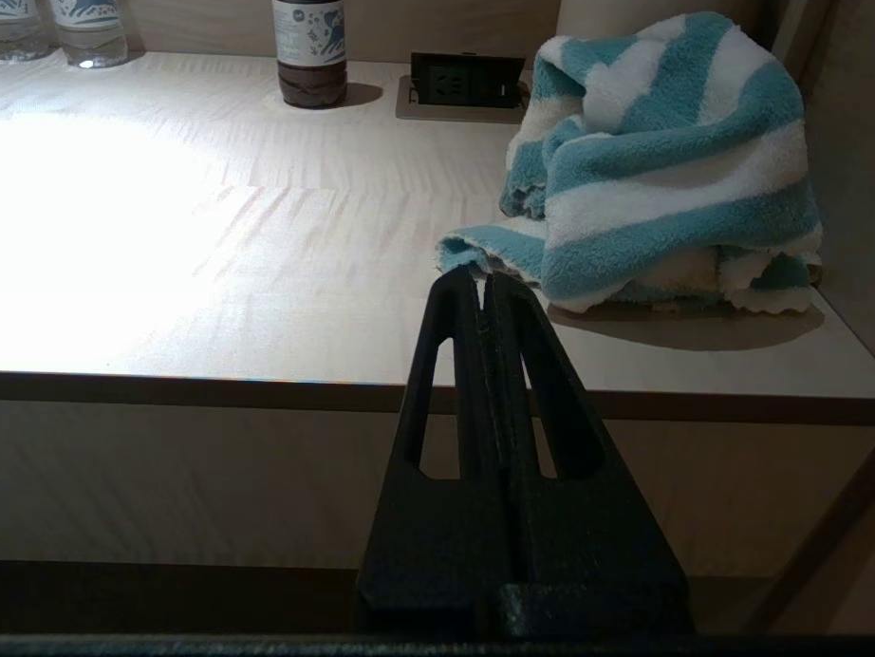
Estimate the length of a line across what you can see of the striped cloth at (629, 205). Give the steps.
True size: about 15.3 cm
Edge pixels: (629, 300), (631, 36)
Size in the image = sqrt((631 - 629)^2 + (300 - 36)^2) = 264 px
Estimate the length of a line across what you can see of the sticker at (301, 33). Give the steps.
True size: about 6.0 cm
Edge pixels: (275, 33), (344, 33)
Size in the image = 344 - 275 = 69 px
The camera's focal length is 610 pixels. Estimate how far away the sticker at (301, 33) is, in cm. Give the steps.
Distance from the camera = focal length * true size / size in the image = 610 * 6.0 / 69 = 53.0 cm
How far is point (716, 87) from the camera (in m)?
0.307
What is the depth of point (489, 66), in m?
0.604
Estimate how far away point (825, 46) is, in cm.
36.7
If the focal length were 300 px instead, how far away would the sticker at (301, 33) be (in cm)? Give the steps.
Distance from the camera = focal length * true size / size in the image = 300 * 6.0 / 69 = 26.1 cm
